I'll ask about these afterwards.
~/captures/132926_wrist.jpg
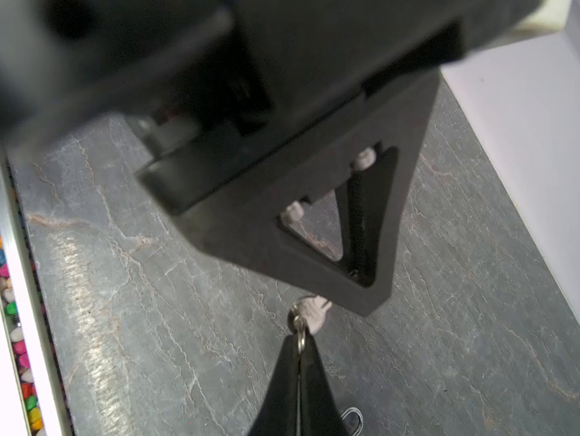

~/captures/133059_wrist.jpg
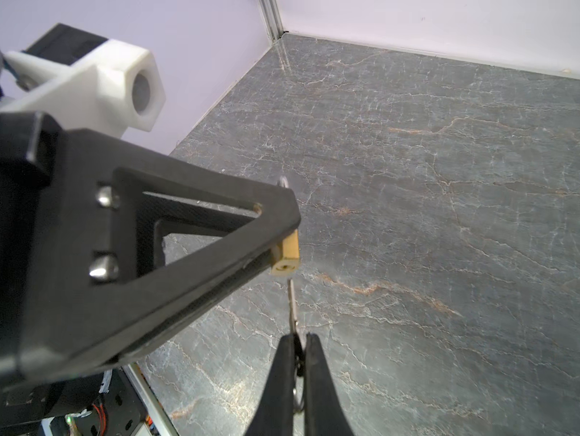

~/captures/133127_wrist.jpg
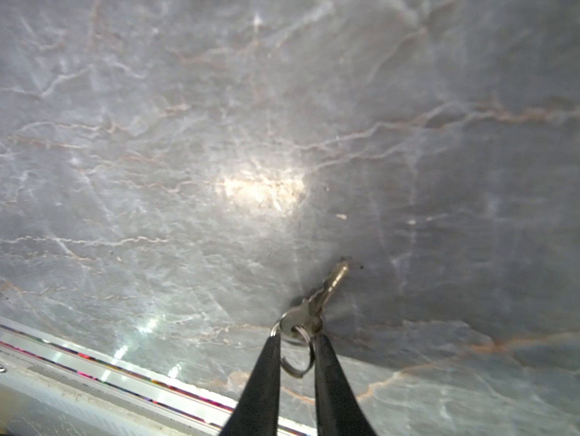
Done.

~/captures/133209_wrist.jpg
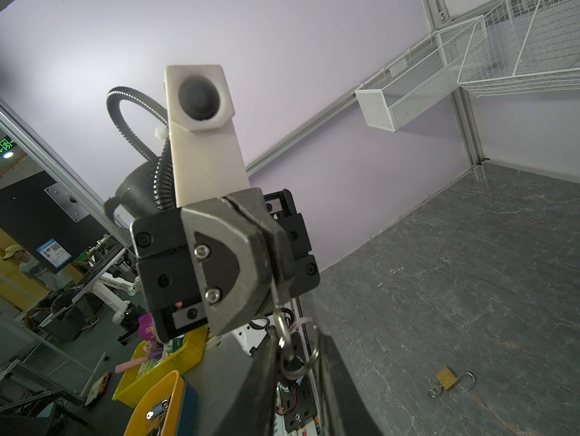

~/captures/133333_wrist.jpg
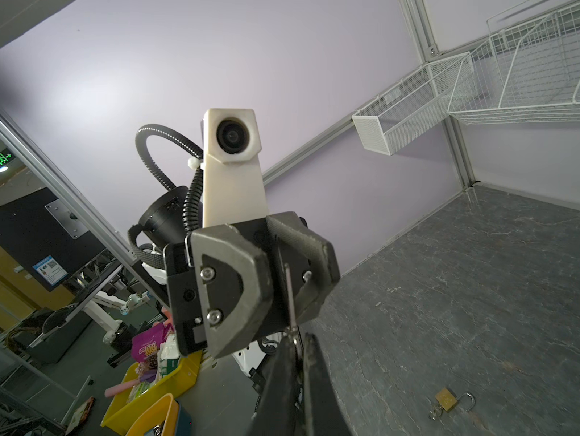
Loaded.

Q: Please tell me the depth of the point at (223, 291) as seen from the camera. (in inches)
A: roughly 5.3 in
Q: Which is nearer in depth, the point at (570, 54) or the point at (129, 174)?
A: the point at (570, 54)
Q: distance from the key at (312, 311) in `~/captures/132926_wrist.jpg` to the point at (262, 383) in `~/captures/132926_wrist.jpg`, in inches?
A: roughly 1.3 in
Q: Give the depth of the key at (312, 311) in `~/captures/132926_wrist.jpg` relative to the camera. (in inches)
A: roughly 4.0 in
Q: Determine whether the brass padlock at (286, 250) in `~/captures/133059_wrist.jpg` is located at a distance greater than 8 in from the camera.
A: nope
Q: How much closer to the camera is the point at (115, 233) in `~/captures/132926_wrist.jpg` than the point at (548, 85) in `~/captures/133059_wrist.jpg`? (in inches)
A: 4.7 in
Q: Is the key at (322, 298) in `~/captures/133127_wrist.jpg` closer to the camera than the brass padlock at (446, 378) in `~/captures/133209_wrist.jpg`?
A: yep
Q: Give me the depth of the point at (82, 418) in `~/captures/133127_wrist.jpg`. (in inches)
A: roughly 10.2 in
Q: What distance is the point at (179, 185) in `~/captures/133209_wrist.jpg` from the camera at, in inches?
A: roughly 5.3 in
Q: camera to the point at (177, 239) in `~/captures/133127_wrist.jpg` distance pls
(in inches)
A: roughly 3.8 in
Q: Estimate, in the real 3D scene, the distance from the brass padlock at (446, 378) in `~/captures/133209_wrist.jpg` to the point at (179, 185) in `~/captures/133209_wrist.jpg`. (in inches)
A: roughly 19.7 in
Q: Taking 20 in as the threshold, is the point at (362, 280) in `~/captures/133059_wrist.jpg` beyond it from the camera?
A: nope
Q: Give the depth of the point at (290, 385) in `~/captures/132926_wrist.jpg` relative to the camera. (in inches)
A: roughly 2.7 in
